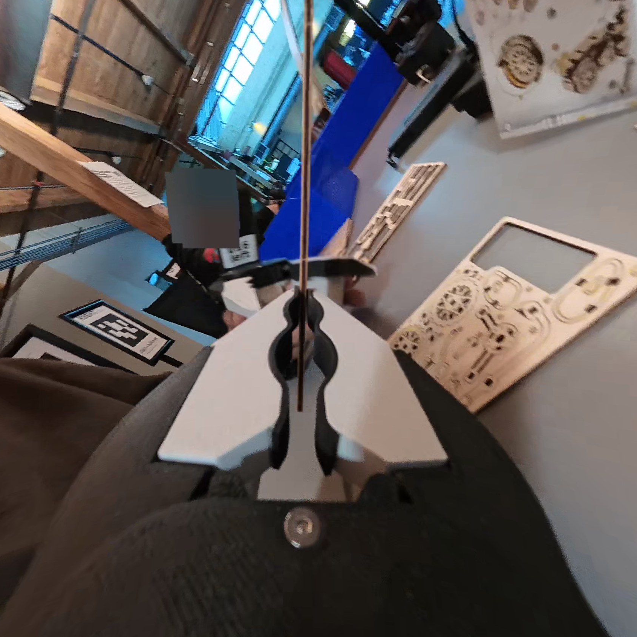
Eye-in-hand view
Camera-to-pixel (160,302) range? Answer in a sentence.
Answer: Pixel (160,302) has a depth from the camera of 1.33m.
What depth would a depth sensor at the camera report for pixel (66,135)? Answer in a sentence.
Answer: The distance from the camera to pixel (66,135) is 3.57m.
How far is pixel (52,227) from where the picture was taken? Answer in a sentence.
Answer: Pixel (52,227) has a depth from the camera of 4.05m.
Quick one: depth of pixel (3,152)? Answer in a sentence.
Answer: Measured from the camera, pixel (3,152) is 2.77m away.
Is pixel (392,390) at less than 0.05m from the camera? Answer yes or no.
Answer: no
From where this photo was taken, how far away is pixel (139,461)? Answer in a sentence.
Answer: Pixel (139,461) has a depth from the camera of 0.06m.
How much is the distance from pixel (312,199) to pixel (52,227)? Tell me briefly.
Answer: Straight-line distance, pixel (312,199) to pixel (52,227): 5.25m.
